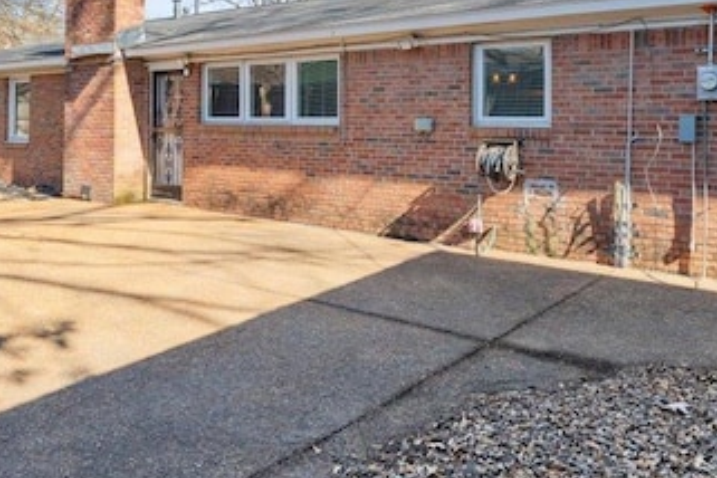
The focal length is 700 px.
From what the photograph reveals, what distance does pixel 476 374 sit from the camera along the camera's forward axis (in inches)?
160

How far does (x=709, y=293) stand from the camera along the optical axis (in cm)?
561

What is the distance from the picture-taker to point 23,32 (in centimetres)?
1858

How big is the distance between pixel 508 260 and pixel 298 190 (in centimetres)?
318

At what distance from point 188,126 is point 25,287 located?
4.84m

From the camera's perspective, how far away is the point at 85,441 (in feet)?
11.2

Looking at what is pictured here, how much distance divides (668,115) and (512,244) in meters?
2.02

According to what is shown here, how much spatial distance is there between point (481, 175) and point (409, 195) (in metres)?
0.97

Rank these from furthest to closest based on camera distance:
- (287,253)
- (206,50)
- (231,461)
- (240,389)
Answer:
(206,50), (287,253), (240,389), (231,461)

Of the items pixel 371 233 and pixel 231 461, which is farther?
pixel 371 233

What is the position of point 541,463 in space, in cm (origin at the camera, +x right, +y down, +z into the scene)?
(74, 89, 295)

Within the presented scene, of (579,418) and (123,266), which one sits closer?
(579,418)

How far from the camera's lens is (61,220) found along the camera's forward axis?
368 inches

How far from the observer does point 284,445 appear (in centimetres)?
330

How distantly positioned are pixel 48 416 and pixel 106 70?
8.15 m

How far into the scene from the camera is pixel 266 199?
30.9 feet

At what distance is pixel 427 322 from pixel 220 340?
1.42 m

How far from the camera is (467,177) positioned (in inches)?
292

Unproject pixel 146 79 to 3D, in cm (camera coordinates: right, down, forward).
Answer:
(-331, -253, 1084)

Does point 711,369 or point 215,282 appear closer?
point 711,369

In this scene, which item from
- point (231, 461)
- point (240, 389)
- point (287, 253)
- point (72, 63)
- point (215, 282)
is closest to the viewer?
point (231, 461)

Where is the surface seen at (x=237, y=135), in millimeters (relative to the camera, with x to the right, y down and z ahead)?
(-1664, -1469, 9665)

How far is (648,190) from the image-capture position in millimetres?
6317
